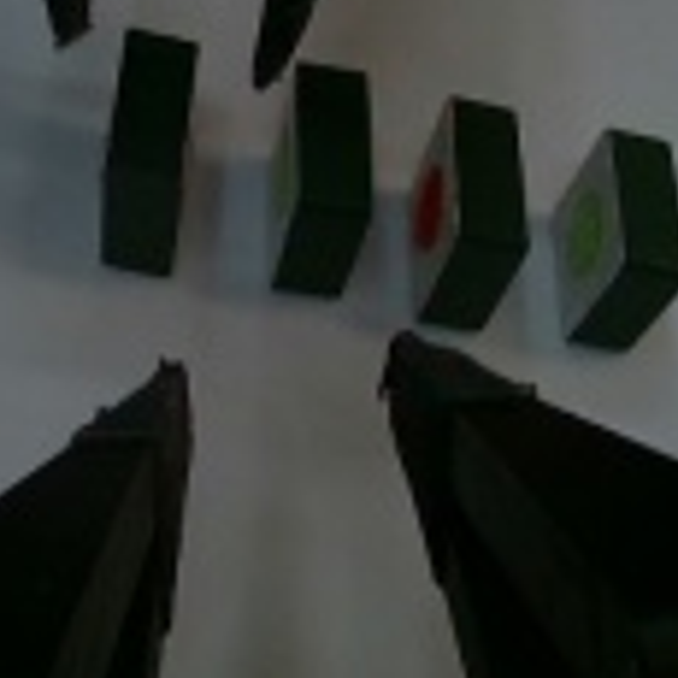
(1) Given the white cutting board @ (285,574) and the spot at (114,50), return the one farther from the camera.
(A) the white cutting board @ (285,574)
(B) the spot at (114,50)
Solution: (B) the spot at (114,50)
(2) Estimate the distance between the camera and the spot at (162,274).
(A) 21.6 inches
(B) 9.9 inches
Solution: (B) 9.9 inches
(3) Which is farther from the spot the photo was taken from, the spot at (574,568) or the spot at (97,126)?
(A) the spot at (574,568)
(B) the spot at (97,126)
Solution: (B) the spot at (97,126)
